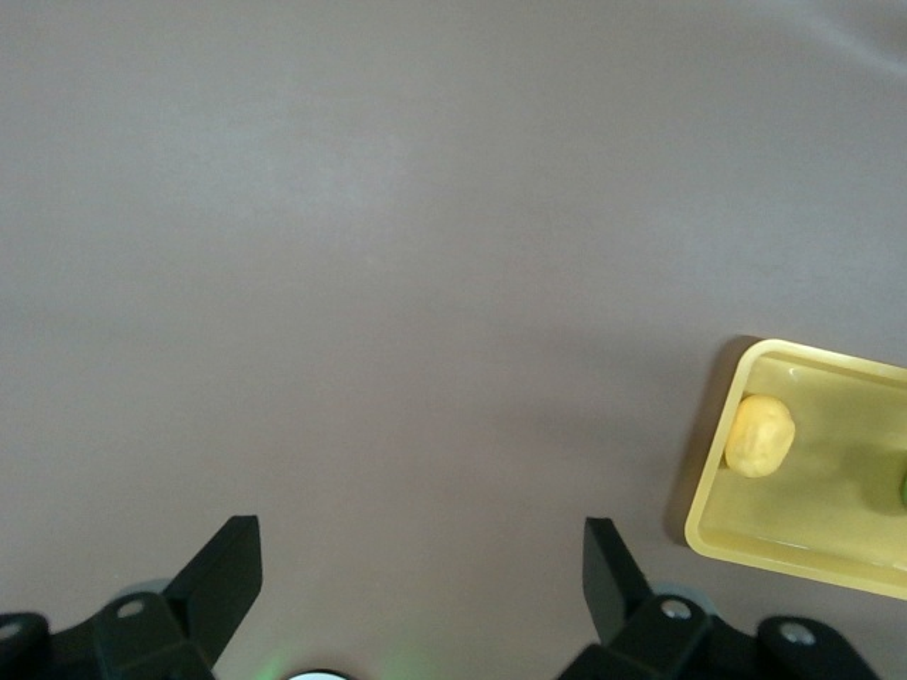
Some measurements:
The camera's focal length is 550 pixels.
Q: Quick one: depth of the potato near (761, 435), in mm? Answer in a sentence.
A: From the lens, the potato near (761, 435) is about 588 mm away.
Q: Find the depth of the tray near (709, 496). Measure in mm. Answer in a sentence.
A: Relative to the camera, the tray near (709, 496) sits at a depth of 642 mm.
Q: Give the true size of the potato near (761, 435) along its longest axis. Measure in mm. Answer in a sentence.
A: The estimated length of the potato near (761, 435) is 91 mm.
